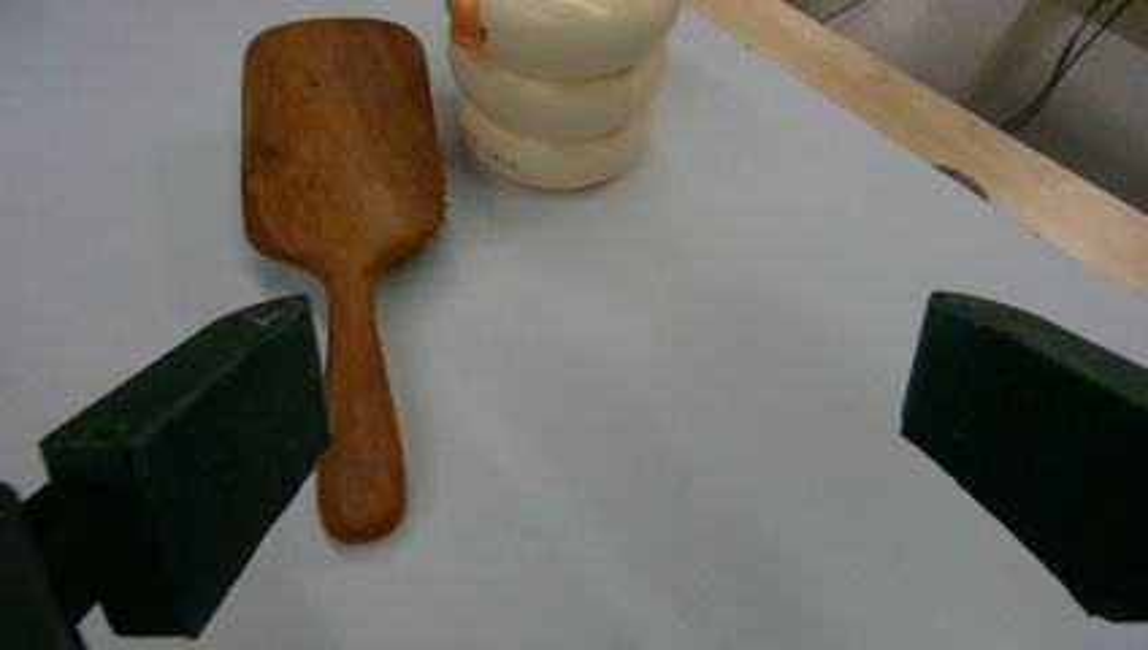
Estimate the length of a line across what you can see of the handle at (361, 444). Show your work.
True span ~ 9.8 cm
Edges: (361, 277), (361, 540)
Span in pixels = 540 - 277 = 263 px
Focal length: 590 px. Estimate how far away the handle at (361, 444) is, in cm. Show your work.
Distance = focal length * true span / span in pixels = 590 * 9.8 / 263 = 22.0 cm
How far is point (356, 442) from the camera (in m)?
0.21
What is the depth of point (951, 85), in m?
1.62
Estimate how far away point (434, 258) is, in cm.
27.4
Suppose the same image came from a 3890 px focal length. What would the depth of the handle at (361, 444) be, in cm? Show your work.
Distance = focal length * true span / span in pixels = 3890 * 9.8 / 263 = 145.0 cm
